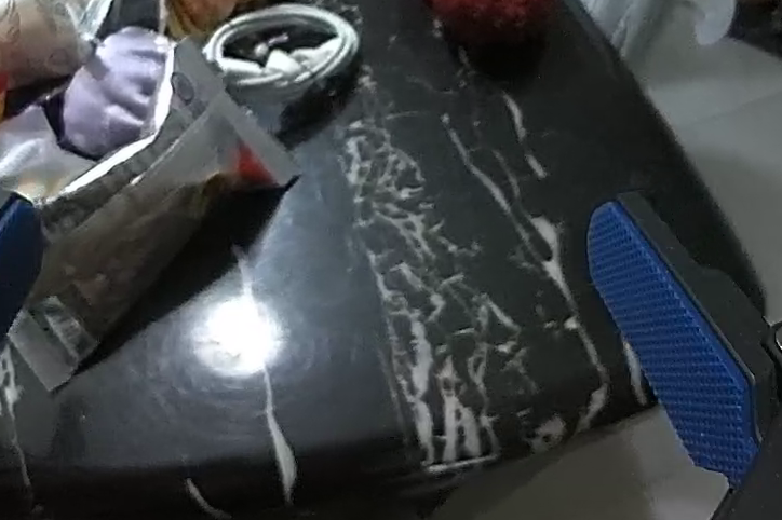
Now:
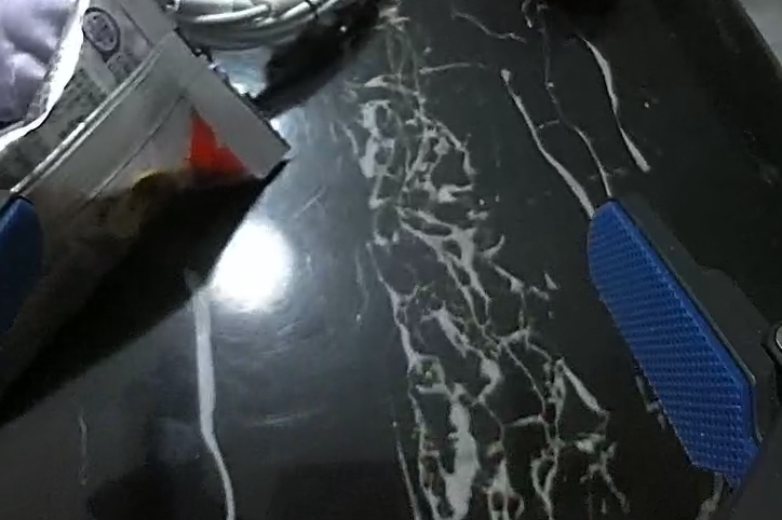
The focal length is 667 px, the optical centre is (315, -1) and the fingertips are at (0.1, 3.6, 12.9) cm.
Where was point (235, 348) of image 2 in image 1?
[269, 293]
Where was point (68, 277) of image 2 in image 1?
[158, 247]
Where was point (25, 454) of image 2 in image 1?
[121, 376]
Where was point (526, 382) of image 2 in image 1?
[461, 308]
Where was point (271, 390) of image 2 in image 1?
[293, 318]
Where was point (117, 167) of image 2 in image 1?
[194, 171]
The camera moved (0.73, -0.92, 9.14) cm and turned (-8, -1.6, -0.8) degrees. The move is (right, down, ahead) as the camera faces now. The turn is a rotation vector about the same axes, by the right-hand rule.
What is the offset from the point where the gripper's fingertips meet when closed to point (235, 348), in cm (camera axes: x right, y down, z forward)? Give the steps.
In image 1: (269, 293)
Lens distortion: noticeable, but triangulation still works here
With the camera's turn undone = (269, 293) rotated by (8, 1.6, 0.8) degrees = (286, 187)
Shift in y = 187 − 348 = -161 px
Pixels from centre = 187 − (-1) = 188 px
Depth = (focal length × move down − pixels from centre × move ahead) ÷ shift = (667 × (-0.92) − 188 × 9.14) ÷ (-161) = (-613.64 − 1718.32) ÷ (-161) = -2331.96 ÷ (-161) = 14.5 cm
Right of the camera ≈ -1.9 cm
Down from the camera ≈ 8.5 cm
Offset = (right, down, depth) − fingertips = (-1.9, 8.5, 14.5) − (0.1, 3.6, 12.9) = (-2.0, 4.9, 1.6) cm
Would the fingertips close on that exact spot? no
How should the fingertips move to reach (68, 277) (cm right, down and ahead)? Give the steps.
In image 1: (158, 247)
Lens distortion: noticeable, but triangulation still works here
With the camera's turn undone = (158, 247) rotated by (8, 1.6, 0.8) degrees = (181, 142)
Shift in y = 142 − 277 = -135 px
Pixels from centre = 142 − (-1) = 143 px
Depth = (focal length × move down − pixels from centre × move ahead) ÷ shift = (667 × (-0.92) − 143 × 9.14) ÷ (-135) = (-613.64 − 1307.02) ÷ (-135) = -1920.66 ÷ (-135) = 14.2 cm
Right of the camera ≈ -5.9 cm
Down from the camera ≈ 6.7 cm
Offset = (right, down, depth) − fingertips = (-5.9, 6.7, 14.2) − (0.1, 3.6, 12.9) = (-6.0, 3.1, 1.3) cm
Would the fingertips close on that exact spot? no
